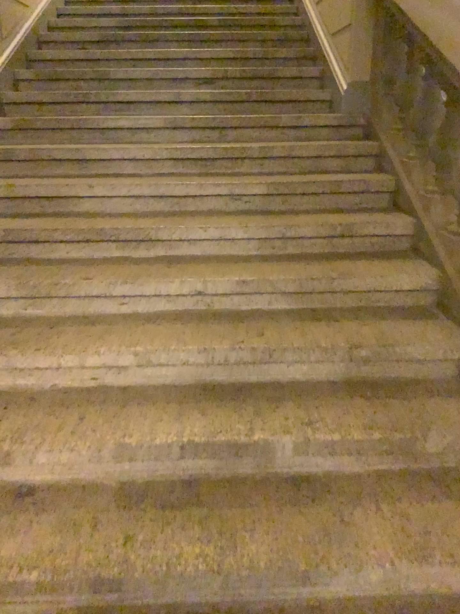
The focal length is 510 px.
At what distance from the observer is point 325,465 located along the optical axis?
63.6 inches

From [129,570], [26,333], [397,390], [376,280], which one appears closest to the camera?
[129,570]

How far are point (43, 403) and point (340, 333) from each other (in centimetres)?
110

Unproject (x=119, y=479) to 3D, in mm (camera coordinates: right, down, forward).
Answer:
(-344, 564, 1599)

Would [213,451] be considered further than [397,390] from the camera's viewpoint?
No

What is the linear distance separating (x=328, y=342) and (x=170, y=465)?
2.38 ft

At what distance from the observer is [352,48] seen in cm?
313

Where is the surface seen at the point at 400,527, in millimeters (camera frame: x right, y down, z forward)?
(485, 645, 1441)

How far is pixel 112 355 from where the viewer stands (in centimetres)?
185

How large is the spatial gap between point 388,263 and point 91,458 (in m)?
1.42

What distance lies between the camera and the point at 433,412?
1.72 m

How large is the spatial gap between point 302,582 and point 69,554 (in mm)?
619

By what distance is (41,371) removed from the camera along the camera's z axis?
183cm

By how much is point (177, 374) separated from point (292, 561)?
0.75 metres

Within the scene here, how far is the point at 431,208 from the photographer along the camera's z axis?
7.76 feet

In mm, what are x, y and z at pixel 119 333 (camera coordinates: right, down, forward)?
(-421, 127, 1957)

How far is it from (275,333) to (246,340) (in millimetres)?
116

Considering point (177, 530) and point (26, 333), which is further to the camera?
point (26, 333)

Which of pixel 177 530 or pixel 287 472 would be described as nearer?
pixel 177 530

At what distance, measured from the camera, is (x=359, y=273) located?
7.07 ft

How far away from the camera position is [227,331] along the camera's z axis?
6.45 feet

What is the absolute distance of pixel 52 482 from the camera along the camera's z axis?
1.60 m

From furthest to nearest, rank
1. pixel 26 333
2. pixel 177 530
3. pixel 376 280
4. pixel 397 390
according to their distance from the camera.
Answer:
pixel 376 280 → pixel 26 333 → pixel 397 390 → pixel 177 530
